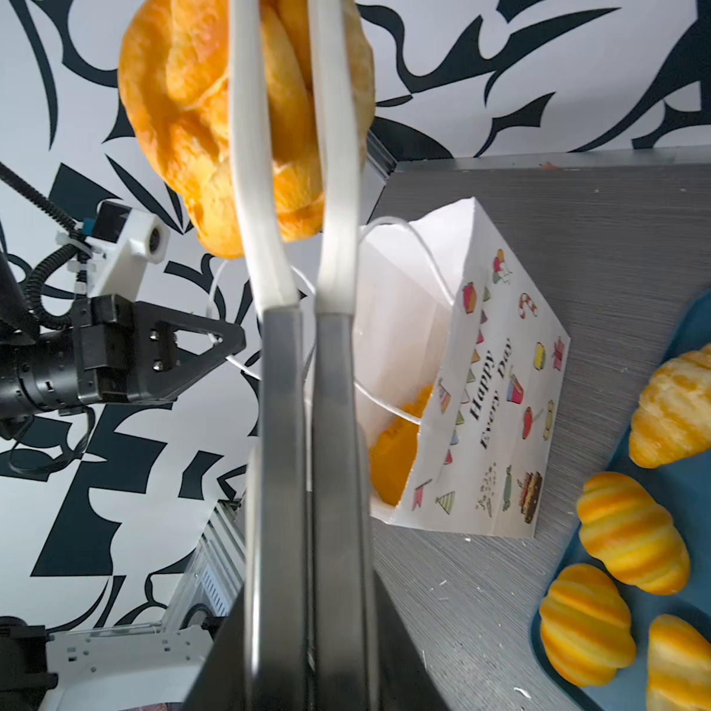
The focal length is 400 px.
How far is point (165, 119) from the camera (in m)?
0.115
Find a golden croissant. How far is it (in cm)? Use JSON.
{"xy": [629, 534], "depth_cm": 32.6}
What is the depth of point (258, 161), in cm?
8.0
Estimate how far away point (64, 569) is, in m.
0.699
